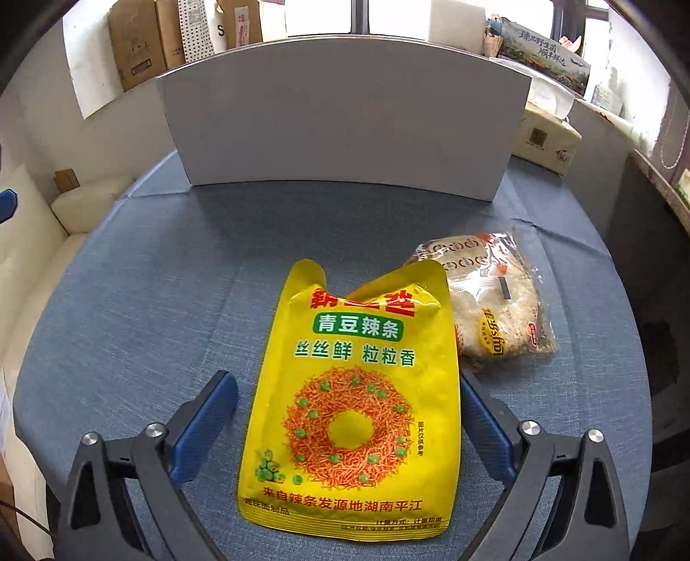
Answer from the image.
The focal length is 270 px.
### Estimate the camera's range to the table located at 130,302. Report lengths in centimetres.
14.2 centimetres from the camera.

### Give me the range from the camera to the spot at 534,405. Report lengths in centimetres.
10.1 centimetres from the camera.

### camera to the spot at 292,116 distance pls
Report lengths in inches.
Maybe 6.2 inches.

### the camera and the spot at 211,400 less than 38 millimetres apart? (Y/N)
N

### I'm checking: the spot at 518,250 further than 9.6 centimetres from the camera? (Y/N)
Y

